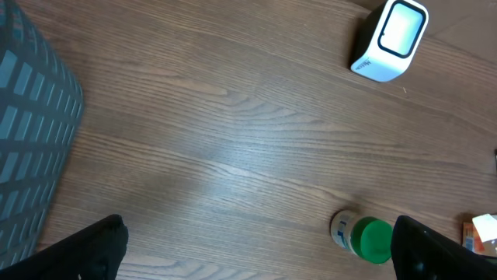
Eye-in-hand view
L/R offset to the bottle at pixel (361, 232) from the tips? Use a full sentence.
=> Lining my fingers up with the bottle at pixel (361, 232) takes a sideways move of 6.5 inches right.
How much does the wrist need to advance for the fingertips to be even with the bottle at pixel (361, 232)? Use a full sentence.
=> The approach depth from the fingertips to the bottle at pixel (361, 232) is about 8.0 inches.
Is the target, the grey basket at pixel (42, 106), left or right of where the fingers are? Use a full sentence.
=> Compared with the jaws, the grey basket is off to the left.
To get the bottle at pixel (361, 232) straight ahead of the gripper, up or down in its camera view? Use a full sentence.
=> To point straight at the bottle at pixel (361, 232), the robot's hand shifts in its camera picture down.
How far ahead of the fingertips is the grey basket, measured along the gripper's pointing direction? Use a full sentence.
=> The forward offset of the grey basket from the gripper's fingertips along the tool axis is 6.1 inches.
